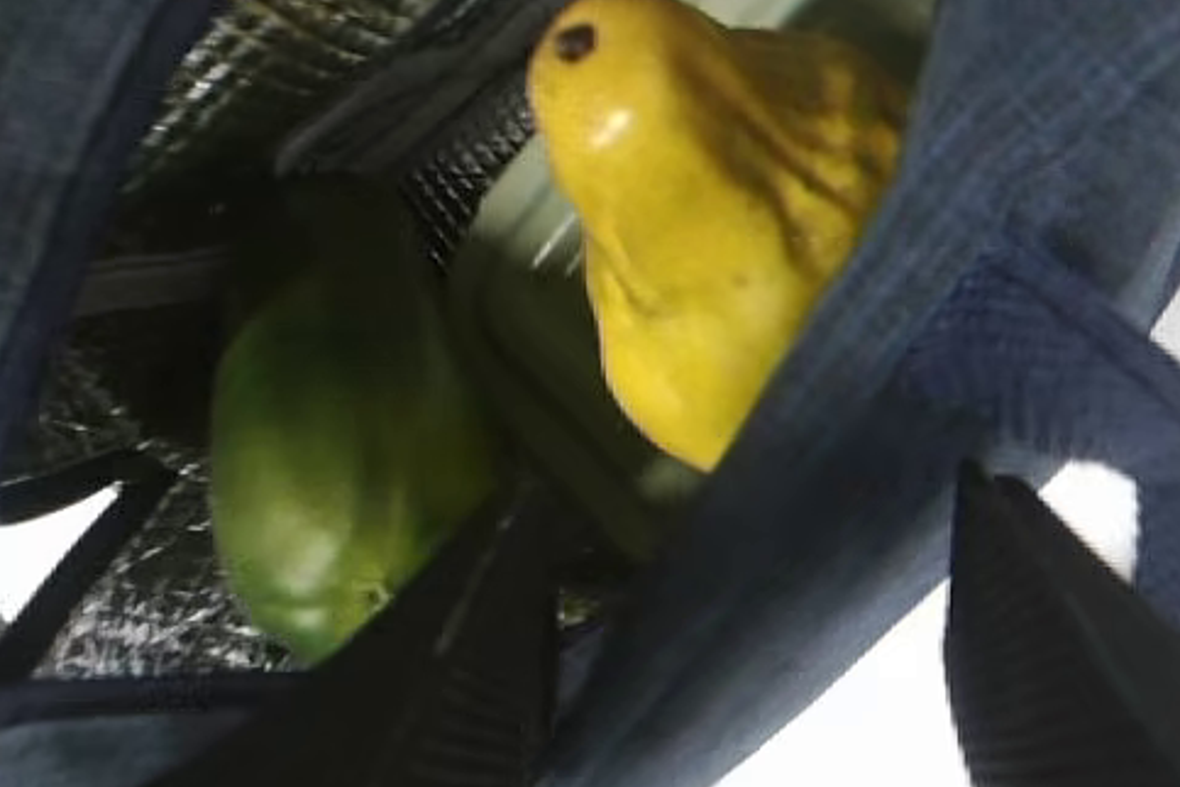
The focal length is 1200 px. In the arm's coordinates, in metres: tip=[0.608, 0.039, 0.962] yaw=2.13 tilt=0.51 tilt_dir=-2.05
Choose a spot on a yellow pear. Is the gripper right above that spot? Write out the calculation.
Yellow pear: pixel (724, 157)
Where the gripper would land: (759, 562)
Error right in the picture ≈ -0.010 m
Error up in the picture ≈ 0.045 m
Picture right, in the arm's axes = (cos(yaw), sin(yaw)) = (cos(2.13), sin(2.13)) = (-0.531, 0.848)
Picture up, in the arm's axes = (-sin(yaw), cos(yaw)) = (-0.848, -0.531)
Move = error right · picture right + error up · picture up = -0.010 · (-0.531, 0.848) + 0.045 · (-0.848, -0.531) = (-0.033, -0.032) m
Target = tip + move = (0.608, 0.039) + (-0.033, -0.032) = (0.575, 0.007) m
Length of the move = √((-0.033)² + (-0.032)²) = 0.046 m
Lined up (within 0.02 m)? 0.046 ≥ 0.02, so no
